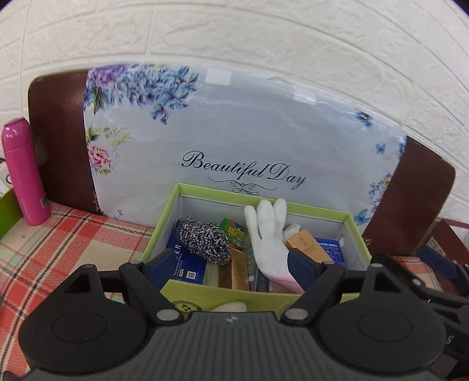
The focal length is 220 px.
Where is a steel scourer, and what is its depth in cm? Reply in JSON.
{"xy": [204, 240], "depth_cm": 25.5}
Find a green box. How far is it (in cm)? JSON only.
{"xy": [159, 230], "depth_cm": 22.9}
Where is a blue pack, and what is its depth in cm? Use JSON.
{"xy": [333, 248], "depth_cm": 29.4}
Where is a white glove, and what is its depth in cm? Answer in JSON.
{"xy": [267, 240], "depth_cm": 26.6}
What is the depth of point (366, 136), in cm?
25.2
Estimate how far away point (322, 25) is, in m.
0.19
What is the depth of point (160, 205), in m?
0.33
